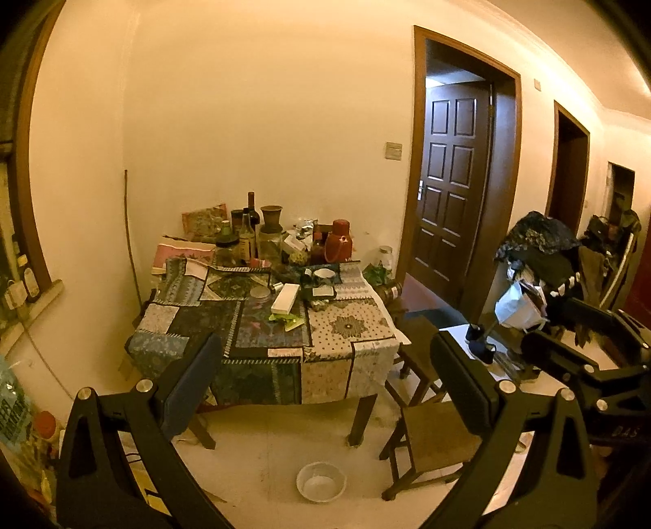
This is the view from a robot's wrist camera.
how much farther is the red thermos at (338, 246) compared to the white flat box at (285, 298)
Measure in inches. 6.8
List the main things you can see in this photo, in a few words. Table, patterned tablecloth, bottles, jars, red jug, stools, bowl, door, pile of clothes
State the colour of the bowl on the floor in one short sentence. The bowl on the floor is white.
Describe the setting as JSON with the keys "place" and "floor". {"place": "room in a home", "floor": "pale, light-coloured"}
What distance is the table at (350, 330) from the camera at, in inches? 25.6
